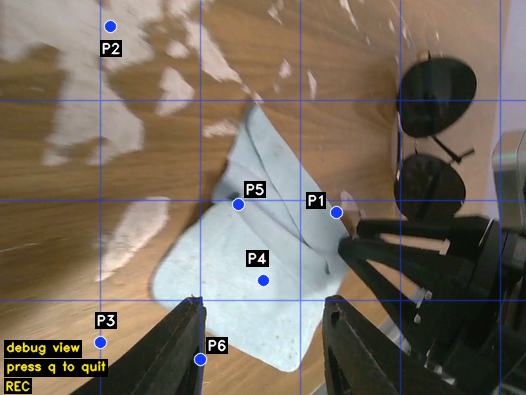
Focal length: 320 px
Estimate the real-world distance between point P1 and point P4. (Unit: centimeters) It's about 7.6 cm.
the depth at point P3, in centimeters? 11.4 cm from the camera.
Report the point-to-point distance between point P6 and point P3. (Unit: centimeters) ~4.4 cm
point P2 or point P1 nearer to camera Going with point P2.
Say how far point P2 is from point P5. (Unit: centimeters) Straight line: 8.5 cm.
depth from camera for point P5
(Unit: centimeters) The depth is 15.3 cm.
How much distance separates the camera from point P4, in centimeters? About 17.3 cm from the camera.
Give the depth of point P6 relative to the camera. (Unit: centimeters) 9.5 cm from the camera.
